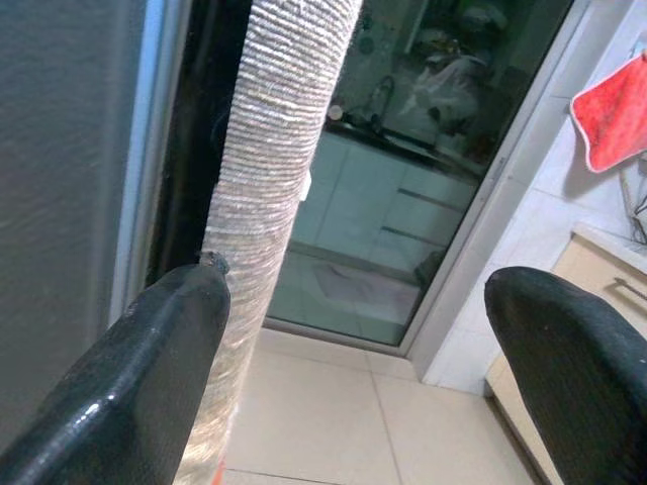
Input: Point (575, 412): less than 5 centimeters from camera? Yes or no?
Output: No
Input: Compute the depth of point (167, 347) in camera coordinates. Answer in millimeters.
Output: Close to 66 millimeters.
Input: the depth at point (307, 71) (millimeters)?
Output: Roughly 94 millimeters.
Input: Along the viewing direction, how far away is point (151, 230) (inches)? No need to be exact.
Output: The depth is 4 inches.
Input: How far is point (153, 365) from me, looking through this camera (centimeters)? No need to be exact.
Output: The depth is 6 centimeters.
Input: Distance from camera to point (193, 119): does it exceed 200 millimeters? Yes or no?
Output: No
